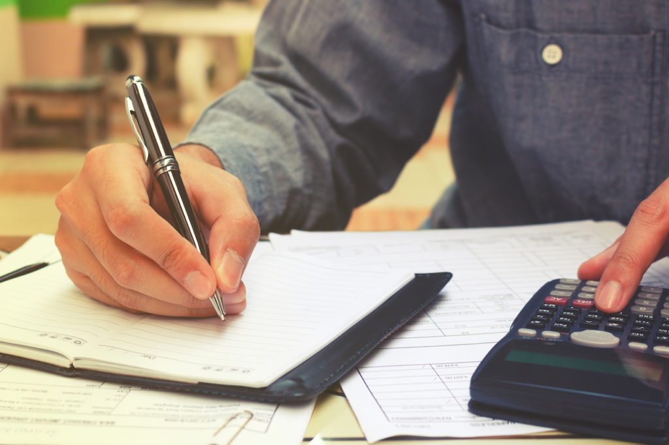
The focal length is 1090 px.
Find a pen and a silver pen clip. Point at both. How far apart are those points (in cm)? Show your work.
Pen: pixel (165, 169), depth ≈ 53.4 cm
Silver pen clip: pixel (134, 128), depth ≈ 56.0 cm
Gap across the image ≈ 3.0 cm
Depth gap = 56.0 - 53.4 = 2.6 cm
Straight-line distance = √(gap across the image² + depth gap²) = √(3.0² + 2.6²) = 4.0 cm
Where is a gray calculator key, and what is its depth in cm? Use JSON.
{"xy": [594, 338], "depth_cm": 48.1}
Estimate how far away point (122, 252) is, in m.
0.525
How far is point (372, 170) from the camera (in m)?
0.825
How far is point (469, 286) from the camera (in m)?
0.581
